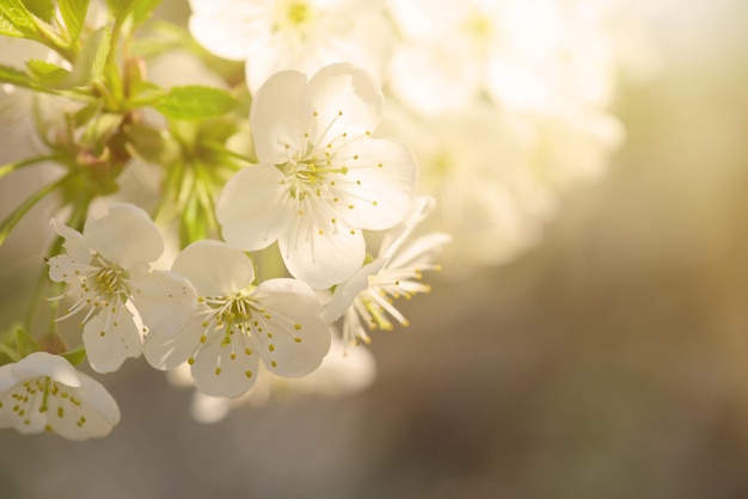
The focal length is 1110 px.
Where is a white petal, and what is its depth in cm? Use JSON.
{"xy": [292, 328], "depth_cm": 15.1}
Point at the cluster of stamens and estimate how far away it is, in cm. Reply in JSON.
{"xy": [240, 324], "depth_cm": 15.4}
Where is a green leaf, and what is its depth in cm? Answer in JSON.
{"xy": [195, 103], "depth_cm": 15.5}
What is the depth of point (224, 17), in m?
0.166
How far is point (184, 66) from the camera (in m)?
0.206
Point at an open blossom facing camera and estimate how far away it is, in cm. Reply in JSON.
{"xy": [317, 173], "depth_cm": 15.7}
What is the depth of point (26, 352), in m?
0.148
